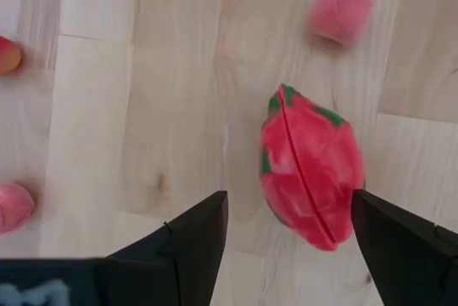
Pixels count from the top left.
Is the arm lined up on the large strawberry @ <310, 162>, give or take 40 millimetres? Yes
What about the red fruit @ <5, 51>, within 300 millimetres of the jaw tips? Yes
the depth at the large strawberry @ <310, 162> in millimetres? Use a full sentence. The depth of the large strawberry @ <310, 162> is 108 millimetres.
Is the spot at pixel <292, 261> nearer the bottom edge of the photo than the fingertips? Yes.
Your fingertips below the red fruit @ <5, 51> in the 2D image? Yes.
